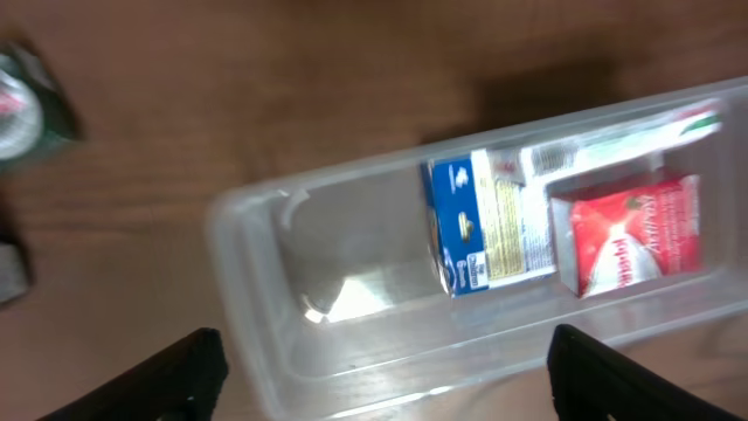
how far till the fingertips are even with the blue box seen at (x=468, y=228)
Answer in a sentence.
Depth-wise, along the approach, the blue box seen at (x=468, y=228) lies in front of the fingers by 16.3 cm.

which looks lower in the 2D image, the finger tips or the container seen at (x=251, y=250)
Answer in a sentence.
In the 2D image, the finger tips appear lower than the container seen at (x=251, y=250).

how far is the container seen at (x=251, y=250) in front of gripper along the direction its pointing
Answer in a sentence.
Moving straight along its axis, the tool tip reaches the level of the container seen at (x=251, y=250) after 17.0 cm.

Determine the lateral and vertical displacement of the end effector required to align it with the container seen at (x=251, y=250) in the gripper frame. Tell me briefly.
Move 9.3 cm left and 7.9 cm down.

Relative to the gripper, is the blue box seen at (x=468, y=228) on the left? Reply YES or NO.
NO.

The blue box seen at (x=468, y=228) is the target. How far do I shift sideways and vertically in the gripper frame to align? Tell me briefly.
Shift 6.4 cm right and 5.5 cm down.

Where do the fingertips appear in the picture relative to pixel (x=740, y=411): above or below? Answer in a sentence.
The fingertips appear above pixel (x=740, y=411) in the picture.

